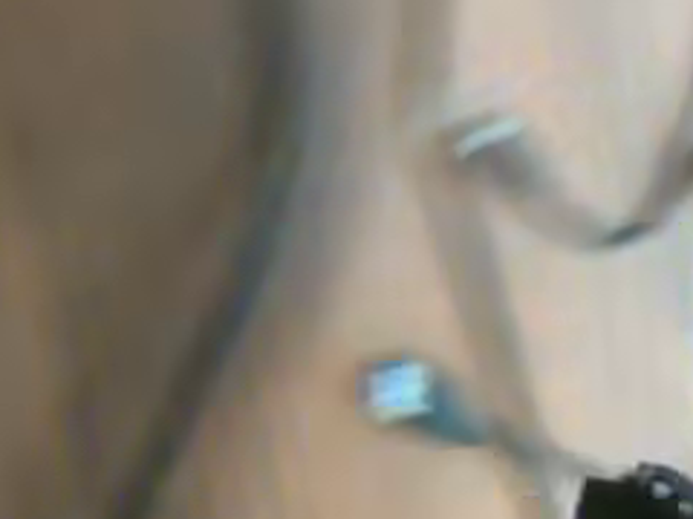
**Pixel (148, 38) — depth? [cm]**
19.2 centimeters from the camera.

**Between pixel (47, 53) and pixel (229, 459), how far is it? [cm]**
Around 10.4 centimeters, point to point.

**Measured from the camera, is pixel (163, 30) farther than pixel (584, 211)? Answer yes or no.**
no

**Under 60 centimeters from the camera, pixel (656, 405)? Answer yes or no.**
yes

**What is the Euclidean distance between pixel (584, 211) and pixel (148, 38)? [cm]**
17.8 centimeters

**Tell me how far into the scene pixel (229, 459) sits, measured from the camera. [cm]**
About 22.3 centimeters from the camera.

